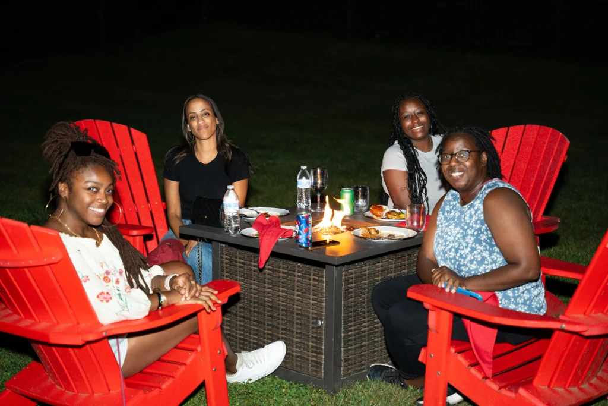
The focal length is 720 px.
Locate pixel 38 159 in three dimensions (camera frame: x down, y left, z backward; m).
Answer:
(-0.72, 4.36, -11.86)

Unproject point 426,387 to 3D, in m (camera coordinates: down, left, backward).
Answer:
(0.86, -0.57, -3.37)

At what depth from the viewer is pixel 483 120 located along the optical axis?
17.0m

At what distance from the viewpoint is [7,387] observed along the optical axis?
333 cm

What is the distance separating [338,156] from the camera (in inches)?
476

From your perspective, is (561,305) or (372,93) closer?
(561,305)

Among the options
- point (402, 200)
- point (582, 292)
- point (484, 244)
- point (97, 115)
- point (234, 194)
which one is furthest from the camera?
point (97, 115)

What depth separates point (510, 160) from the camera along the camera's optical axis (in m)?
5.32

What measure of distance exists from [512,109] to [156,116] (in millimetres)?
8909

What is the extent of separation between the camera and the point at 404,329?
3682 mm

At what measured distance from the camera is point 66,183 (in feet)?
10.7

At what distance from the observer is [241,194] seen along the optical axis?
17.0 feet

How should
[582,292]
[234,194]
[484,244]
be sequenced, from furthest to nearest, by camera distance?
[234,194], [484,244], [582,292]

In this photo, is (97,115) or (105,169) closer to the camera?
(105,169)

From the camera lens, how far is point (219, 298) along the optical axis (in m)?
3.29

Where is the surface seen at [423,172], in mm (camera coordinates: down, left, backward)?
(-223, -864, -5211)

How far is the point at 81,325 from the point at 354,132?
12294 millimetres

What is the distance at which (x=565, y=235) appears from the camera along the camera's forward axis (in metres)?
7.25

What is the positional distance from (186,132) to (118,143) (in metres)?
0.51

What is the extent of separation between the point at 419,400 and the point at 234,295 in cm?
129

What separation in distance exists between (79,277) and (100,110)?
16.4m

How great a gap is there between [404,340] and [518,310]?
61 cm
